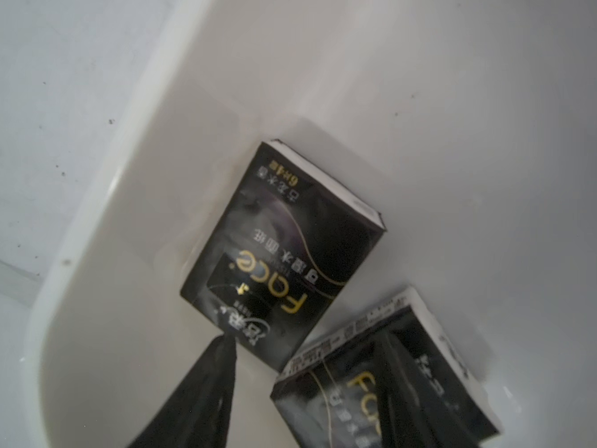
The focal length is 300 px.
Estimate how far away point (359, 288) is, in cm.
11.9
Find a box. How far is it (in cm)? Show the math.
Position in the image: (294, 237)
Edge pixels: (223, 214), (334, 297)
Size in the image = √((334 - 223)² + (297 - 214)²) = 139 px
Physical size ≈ 4.4 cm
Depth = focal length × physical size / size in the image = 300 × 4.4 / 139 = 9.5 cm
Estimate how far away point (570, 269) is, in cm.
10.2
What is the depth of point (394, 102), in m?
0.105
